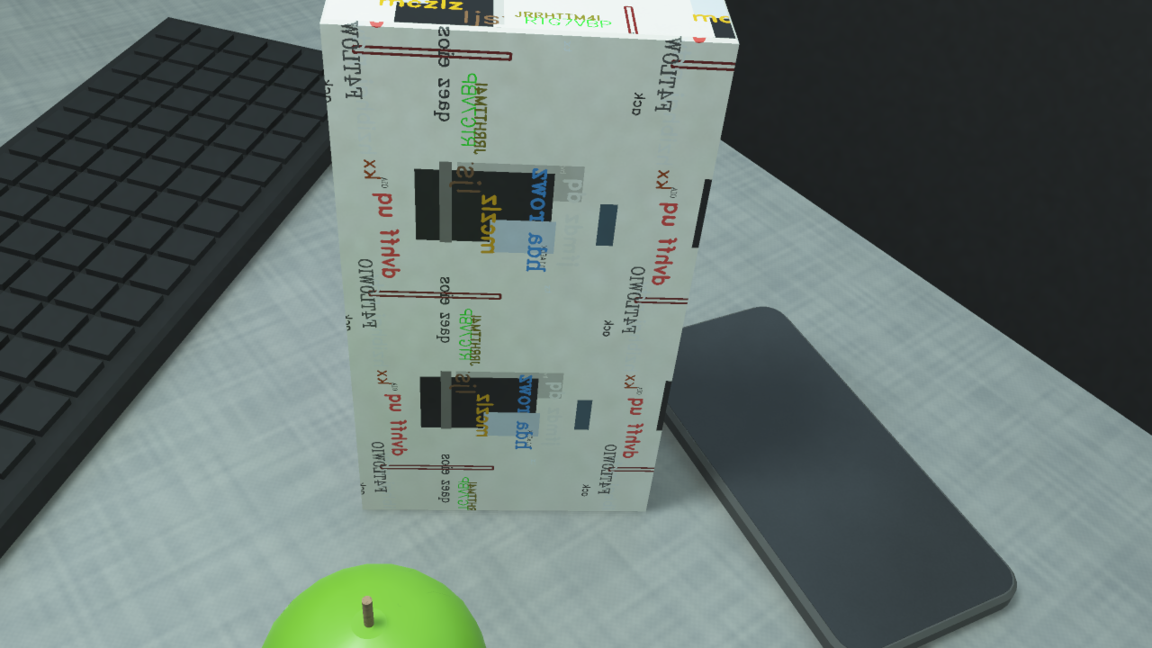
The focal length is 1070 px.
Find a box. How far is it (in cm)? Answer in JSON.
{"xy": [518, 238], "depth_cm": 28.3}
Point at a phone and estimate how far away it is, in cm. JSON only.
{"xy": [826, 490], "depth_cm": 37.0}
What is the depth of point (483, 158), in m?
0.266
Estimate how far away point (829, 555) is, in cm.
34.9
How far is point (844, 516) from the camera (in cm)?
36.2
